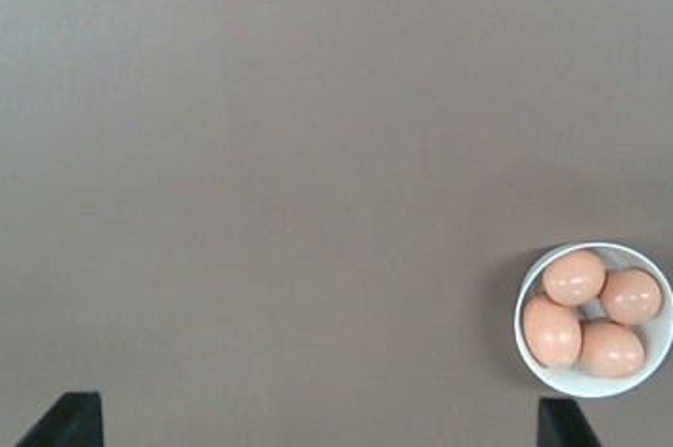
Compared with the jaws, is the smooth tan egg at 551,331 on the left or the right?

right

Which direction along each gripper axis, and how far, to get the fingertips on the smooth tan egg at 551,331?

right: 14.3 cm, down: 12.0 cm, forward: 36.4 cm

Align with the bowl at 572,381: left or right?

right

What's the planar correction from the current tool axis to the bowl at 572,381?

right: 16.0 cm, down: 15.9 cm

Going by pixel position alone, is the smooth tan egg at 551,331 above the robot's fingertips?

yes

